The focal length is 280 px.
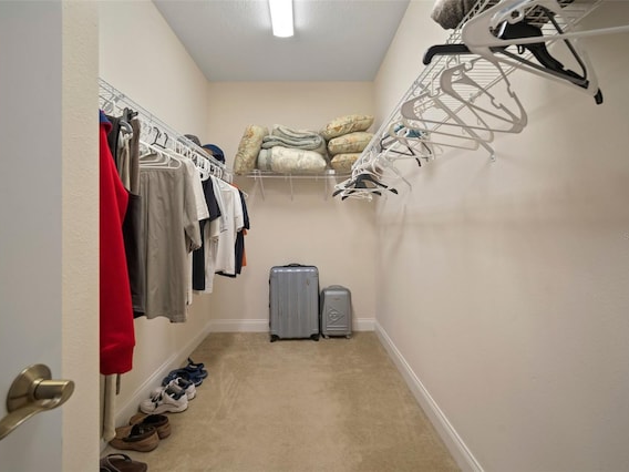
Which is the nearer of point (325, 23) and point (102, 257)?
point (102, 257)

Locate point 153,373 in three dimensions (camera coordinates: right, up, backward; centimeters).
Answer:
(-112, -95, -189)

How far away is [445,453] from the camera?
1402 mm

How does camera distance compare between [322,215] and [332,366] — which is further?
[322,215]

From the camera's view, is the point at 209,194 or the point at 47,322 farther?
the point at 209,194

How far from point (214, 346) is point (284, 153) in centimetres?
198

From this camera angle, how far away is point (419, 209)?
73.2 inches

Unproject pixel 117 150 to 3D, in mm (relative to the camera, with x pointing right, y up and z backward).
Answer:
(-729, 317, -1010)

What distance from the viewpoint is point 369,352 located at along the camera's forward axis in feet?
8.30

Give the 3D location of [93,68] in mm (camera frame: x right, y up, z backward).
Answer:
(-488, 370, -601)

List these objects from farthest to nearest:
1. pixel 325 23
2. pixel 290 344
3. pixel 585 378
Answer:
pixel 290 344 > pixel 325 23 > pixel 585 378

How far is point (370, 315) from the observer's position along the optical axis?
3090 millimetres

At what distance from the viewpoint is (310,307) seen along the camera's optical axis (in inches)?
111

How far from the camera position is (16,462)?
0.38m

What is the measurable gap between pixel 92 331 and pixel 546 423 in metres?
1.30

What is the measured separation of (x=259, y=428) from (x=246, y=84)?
3136 mm

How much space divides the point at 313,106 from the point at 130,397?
298 cm

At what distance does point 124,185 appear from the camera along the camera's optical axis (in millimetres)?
1053

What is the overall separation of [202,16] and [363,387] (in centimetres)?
301

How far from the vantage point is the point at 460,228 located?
137 cm

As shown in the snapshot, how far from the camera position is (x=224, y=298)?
9.98 feet

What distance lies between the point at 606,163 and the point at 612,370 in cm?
51

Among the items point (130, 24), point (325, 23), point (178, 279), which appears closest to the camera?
point (178, 279)
